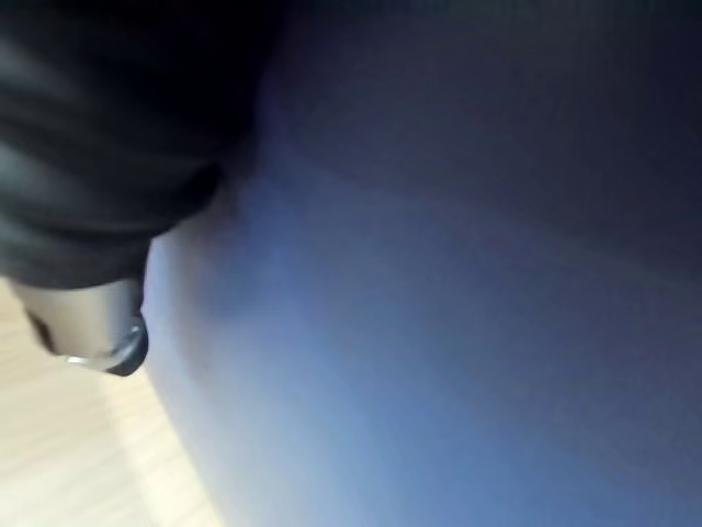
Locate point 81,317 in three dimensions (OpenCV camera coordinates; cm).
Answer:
(-13.3, 2.2, 17.1)

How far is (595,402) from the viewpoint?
8.4 cm

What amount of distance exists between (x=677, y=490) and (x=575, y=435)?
0.075 feet

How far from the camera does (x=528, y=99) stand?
0.253 feet

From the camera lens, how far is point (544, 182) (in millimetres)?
79

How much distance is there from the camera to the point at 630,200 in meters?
0.069

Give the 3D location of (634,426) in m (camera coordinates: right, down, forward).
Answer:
(0.071, 0.036, 0.079)

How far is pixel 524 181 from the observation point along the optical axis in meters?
0.082

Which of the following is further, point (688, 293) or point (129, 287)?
point (129, 287)

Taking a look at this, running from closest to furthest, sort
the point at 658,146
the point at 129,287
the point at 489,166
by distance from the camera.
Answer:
1. the point at 658,146
2. the point at 489,166
3. the point at 129,287

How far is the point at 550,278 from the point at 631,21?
2.13 inches

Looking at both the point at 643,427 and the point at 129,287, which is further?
the point at 129,287

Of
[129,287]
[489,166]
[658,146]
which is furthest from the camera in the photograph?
[129,287]

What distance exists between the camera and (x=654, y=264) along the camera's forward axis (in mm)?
70

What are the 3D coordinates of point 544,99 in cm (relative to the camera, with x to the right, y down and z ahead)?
(4.6, -4.0, 7.5)

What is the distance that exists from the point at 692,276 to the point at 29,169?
6.91 inches

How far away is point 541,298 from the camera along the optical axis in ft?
0.284

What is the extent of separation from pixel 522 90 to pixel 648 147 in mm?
29

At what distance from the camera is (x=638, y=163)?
0.220ft

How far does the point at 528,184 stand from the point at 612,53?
29 millimetres

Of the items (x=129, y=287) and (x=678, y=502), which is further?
(x=129, y=287)

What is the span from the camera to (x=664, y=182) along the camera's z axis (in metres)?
0.065
